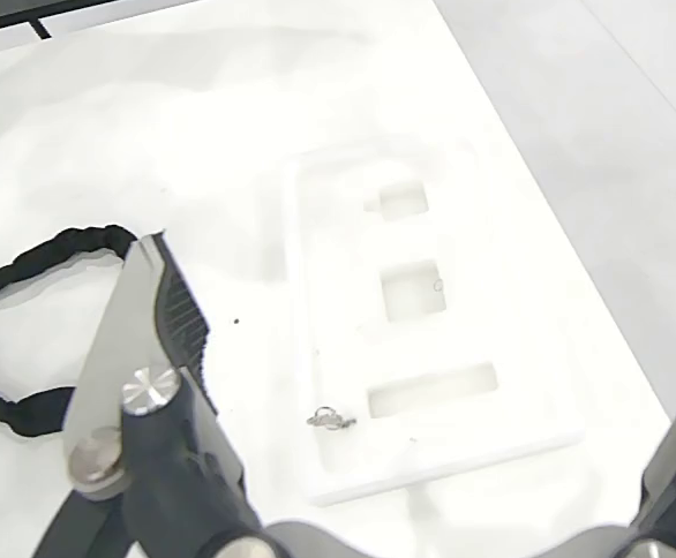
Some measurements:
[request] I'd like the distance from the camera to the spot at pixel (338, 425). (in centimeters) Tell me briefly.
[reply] Along the camera's viewing axis, the spot at pixel (338, 425) is 42.9 cm out.
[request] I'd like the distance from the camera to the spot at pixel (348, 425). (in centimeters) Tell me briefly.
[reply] Along the camera's viewing axis, the spot at pixel (348, 425) is 42.3 cm out.
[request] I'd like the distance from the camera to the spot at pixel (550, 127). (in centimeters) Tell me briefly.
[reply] Along the camera's viewing axis, the spot at pixel (550, 127) is 124.5 cm out.
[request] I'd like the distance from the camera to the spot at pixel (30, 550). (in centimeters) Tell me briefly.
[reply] Along the camera's viewing axis, the spot at pixel (30, 550) is 47.1 cm out.
